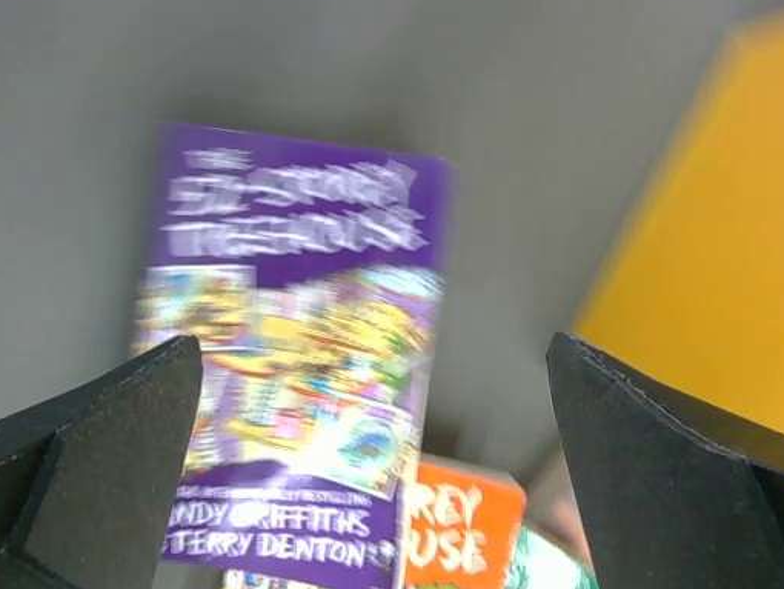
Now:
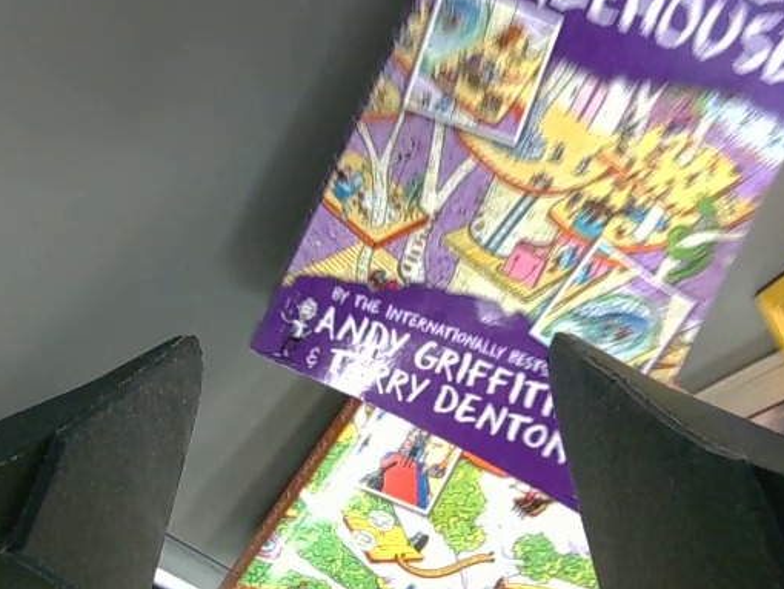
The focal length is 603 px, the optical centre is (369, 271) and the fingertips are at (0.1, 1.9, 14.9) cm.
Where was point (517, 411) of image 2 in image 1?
[320, 536]
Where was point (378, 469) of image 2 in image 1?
out of view
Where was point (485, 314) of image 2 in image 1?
[274, 471]
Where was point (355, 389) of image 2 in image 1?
[201, 558]
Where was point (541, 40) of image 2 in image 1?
[241, 279]
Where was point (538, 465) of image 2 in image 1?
[348, 574]
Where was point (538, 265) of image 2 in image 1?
[298, 423]
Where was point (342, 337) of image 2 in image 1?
[179, 521]
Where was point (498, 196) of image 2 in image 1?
[250, 386]
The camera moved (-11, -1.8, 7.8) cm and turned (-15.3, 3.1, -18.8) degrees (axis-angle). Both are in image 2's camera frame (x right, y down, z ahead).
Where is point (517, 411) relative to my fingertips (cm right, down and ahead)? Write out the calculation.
In image 1: (320, 536)
Lens distortion: small
Corrected for the turn = (320, 536) rotated by (15.3, -3.1, 18.8) degrees = (239, 332)
Shift in x = 239 − 517 = -278 px
Pixels from centre = 239 − 369 = -130 px
Depth = (focal length × move right − pixels from centre × move ahead) / shift = (603 × (-11) − (-130) × 7.8) / (-278) = (-6633 − (-1014)) / (-278) = -5619 / (-278) = 20.2 cm
Right of the camera = (x − centre x) × depth / focal length = (517 − 369) × 20.2 / 603 = 5.0 cm
Down from the camera = (y − centre y) × depth / focal length = (411 − 271) × 20.2 / 603 = 4.7 cm
Offset = (right, down, depth) − fingertips = (5.0, 4.7, 20.2) − (0.1, 1.9, 14.9) = (4.9, 2.8, 5.3) cm
Would closing now pinch that exact spot? no
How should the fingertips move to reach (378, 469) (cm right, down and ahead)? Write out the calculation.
In image 1: out of view, so can't triangulate
Depth by eye ≈ 23.2 cm
Right of the camera = (x − centre x) × depth / focal length = (378 − 369) × 23.2 / 603 = 0.3 cm
Down from the camera = (y − centre y) × depth / focal length = (469 − 271) × 23.2 / 603 = 7.6 cm
Offset = (right, down, depth) − fingertips = (0.3, 7.6, 23.2) − (0.1, 1.9, 14.9) = (0.2, 5.7, 8.3) cm
Would closing now pinch that exact spot? no
